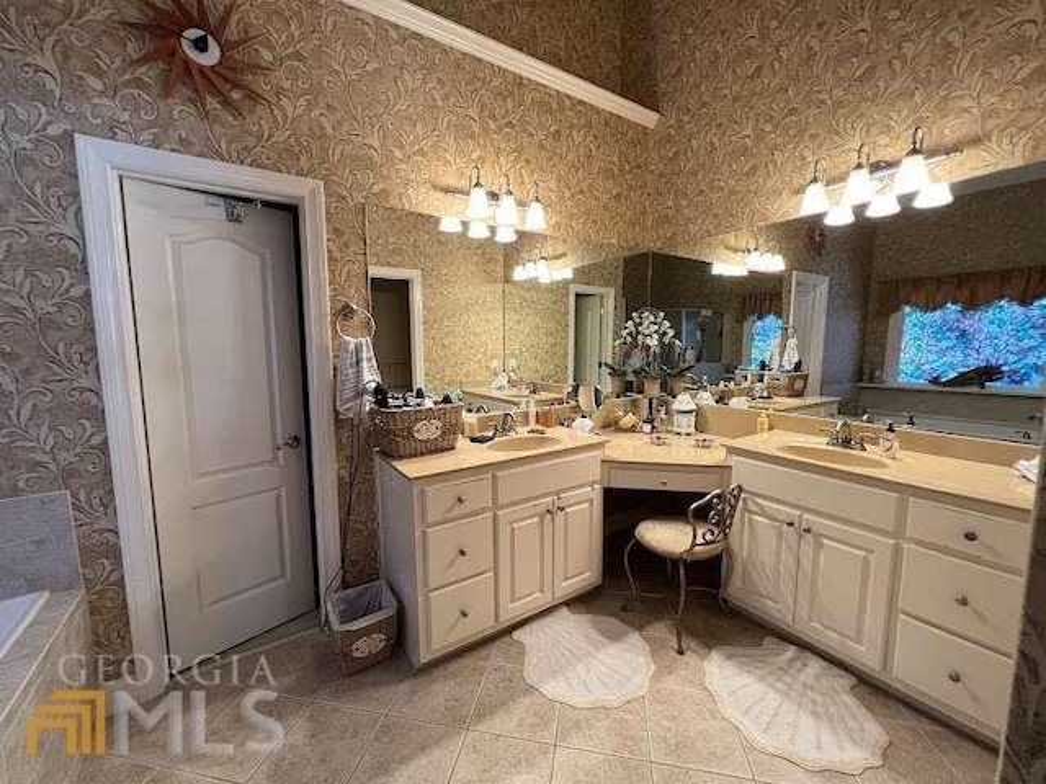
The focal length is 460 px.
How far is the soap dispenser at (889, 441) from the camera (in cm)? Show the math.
Edges: (893, 421), (884, 456)
Real size ≈ 16.4 cm
Size in the image = sqrt((893 - 884)^2 + (456 - 421)^2) = 36 px
Depth = focal length * real size / size in the image = 460 * 16.4 / 36 = 209.6 cm
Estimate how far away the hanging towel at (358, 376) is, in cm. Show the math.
Edges: (357, 337), (357, 416)
Real size ≈ 35.3 cm
Size in the image = 416 - 337 = 79 px
Depth = focal length * real size / size in the image = 460 * 35.3 / 79 = 205.5 cm
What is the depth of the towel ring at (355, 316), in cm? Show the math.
Edges: (333, 320), (375, 320)
Real size ≈ 19.5 cm
Size in the image = 375 - 333 = 42 px
Depth = focal length * real size / size in the image = 460 * 19.5 / 42 = 213.6 cm
